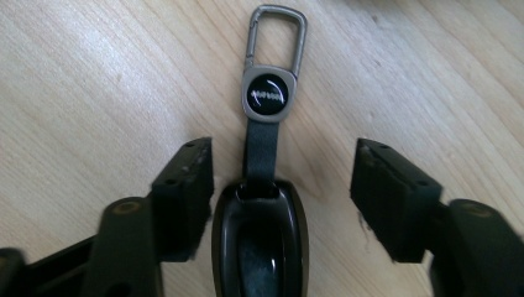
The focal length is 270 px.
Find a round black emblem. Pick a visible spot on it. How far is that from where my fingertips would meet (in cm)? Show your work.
Where the fingertips would meet: at (282, 164), depth ≈ 11.2 cm
Round black emblem: at (266, 94), depth ≈ 10.1 cm
Ahead = object depth − fingertip depth = 10.1 − 11.2 = -1.1 cm
Right of the fingertips ≈ -0.7 cm
Down from the fingertips ≈ -2.7 cm
Distance = √(ahead² + right² + down²) = √((-1.1)² + (-0.7)² + (-2.7)²) = 3.0 cm
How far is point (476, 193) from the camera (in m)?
0.12
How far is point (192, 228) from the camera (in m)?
0.07
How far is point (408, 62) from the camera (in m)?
0.11
